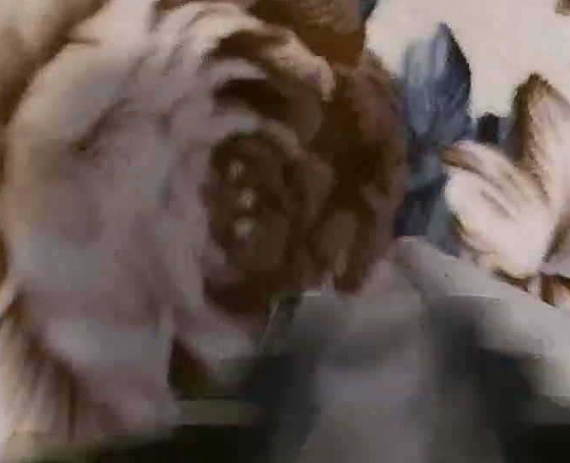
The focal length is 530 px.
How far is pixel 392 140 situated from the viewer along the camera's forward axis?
0.557 feet

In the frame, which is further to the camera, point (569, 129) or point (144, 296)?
point (569, 129)

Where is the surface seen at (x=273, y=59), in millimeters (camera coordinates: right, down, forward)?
(-4, -53, 157)

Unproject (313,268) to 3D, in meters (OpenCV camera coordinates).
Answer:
(0.008, 0.011, 0.159)

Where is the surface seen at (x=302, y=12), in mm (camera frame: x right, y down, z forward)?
(4, -71, 161)

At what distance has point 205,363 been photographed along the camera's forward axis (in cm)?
14.7

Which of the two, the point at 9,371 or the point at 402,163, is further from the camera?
the point at 402,163

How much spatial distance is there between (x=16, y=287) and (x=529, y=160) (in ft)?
0.60

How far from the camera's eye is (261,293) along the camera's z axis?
0.15 metres

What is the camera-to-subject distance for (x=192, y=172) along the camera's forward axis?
0.483 ft

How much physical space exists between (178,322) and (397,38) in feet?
0.39

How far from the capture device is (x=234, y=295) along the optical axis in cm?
15.1

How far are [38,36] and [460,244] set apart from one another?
0.15 meters

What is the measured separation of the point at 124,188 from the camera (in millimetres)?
141

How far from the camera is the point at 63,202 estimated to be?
13.3 cm

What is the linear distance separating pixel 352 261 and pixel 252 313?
1.39 inches

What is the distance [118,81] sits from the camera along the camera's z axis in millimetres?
141

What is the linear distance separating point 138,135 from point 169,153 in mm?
10

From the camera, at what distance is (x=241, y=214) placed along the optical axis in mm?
152

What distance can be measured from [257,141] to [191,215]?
1.16 inches

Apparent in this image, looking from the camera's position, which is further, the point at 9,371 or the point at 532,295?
the point at 532,295
